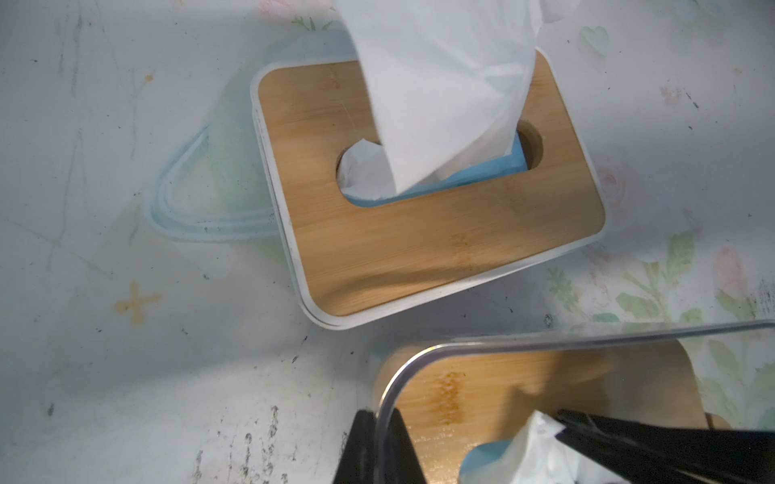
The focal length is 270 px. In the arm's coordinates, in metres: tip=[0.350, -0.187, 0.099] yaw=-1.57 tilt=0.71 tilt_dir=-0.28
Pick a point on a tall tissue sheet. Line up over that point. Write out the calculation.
Tall tissue sheet: at (445, 54)
Going straight down, the gripper lands at: (348, 369)
Offset right in the picture ≈ 0.003 m
Offset up in the picture ≈ 0.086 m
Picture right, in the arm's axes = (cos(yaw), sin(yaw)) = (cos(-1.57), sin(-1.57)) = (0.001, -1.000)
Picture up, in the arm's axes = (-sin(yaw), cos(yaw)) = (1.000, 0.001)
Move = offset right · picture right + offset up · picture up = 0.003 · (0.001, -1.000) + 0.086 · (1.000, 0.001) = (0.086, -0.003) m
Goal = tip + move = (0.350, -0.187) + (0.086, -0.003) = (0.436, -0.190) m
Length of the move = √(0.086² + (-0.003)²) = 0.086 m
Lined up to begin with (within 0.02 m)? 0.086 ≥ 0.02, so no
